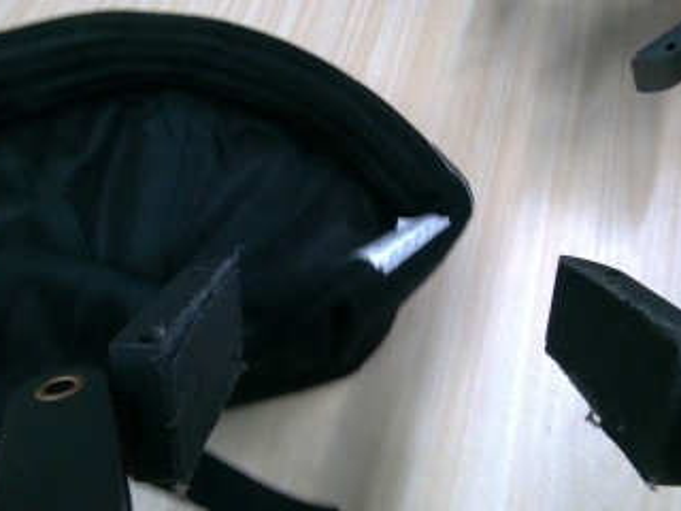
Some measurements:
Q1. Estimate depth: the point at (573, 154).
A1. ~22.1 centimetres.

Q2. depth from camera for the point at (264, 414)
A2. ~18.3 centimetres.

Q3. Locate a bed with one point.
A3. I don't see the bed anywhere in the frame.

